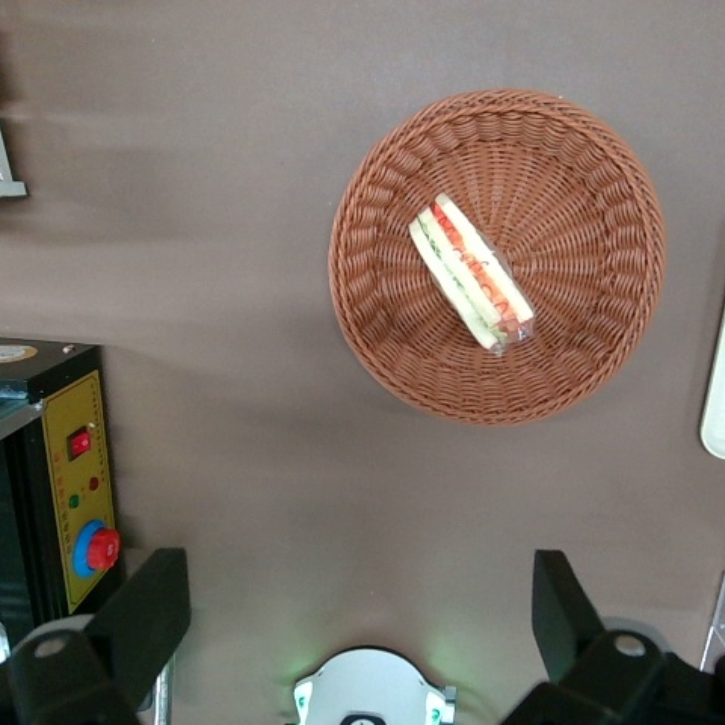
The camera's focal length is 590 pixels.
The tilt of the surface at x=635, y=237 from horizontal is 65°.
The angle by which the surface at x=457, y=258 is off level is 44°.
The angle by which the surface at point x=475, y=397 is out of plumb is 35°.
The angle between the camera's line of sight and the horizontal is 71°.
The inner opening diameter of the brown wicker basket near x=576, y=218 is 0.273 m.
